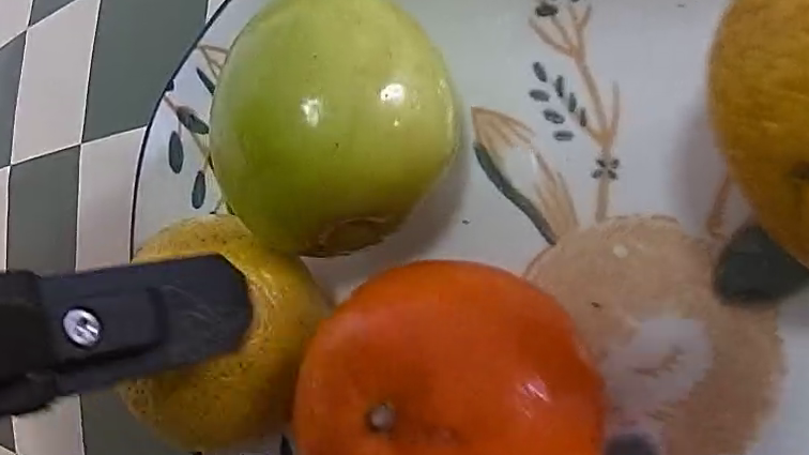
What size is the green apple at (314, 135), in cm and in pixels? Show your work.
Real size ~ 5.5 cm
Endpoints: (243, 221), (412, 18)
Size in pixels = sqrt((412 - 243)**2 + (221 - 18)**2) = 264 px
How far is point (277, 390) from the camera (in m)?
0.139
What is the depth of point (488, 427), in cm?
10.6
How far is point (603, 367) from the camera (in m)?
0.144
